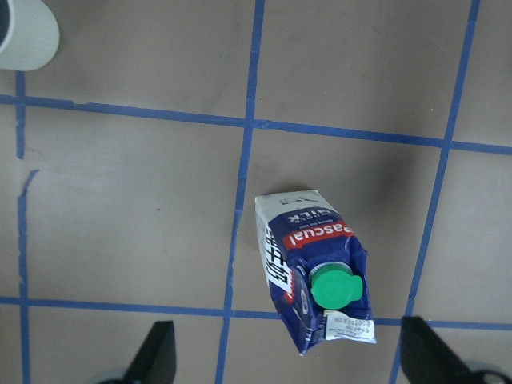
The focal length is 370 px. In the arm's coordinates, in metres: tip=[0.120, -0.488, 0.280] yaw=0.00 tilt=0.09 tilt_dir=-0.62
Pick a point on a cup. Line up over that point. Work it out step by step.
Cup: pixel (29, 28)
Going straight down, the gripper lands at: (250, 203)
Offset right in the image ≈ -0.190 m
Offset up in the image ≈ 0.176 m
Image right, in the arm's axes = (cos(yaw), sin(yaw)) = (cos(0.00), sin(0.00)) = (1.000, 0.000)
Image up, in the arm's axes = (-sin(yaw), cos(yaw)) = (0.000, 1.000)
Move = offset right · image right + offset up · image up = -0.190 · (1.000, 0.000) + 0.176 · (0.000, 1.000) = (-0.190, 0.176) m
New position = tip + move = (0.120, -0.488) + (-0.190, 0.176) = (-0.070, -0.312) m
Length of the move = √((-0.190)² + 0.176²) = 0.259 m
Lined up already (within 0.02 m)? 0.259 ≥ 0.02, so no
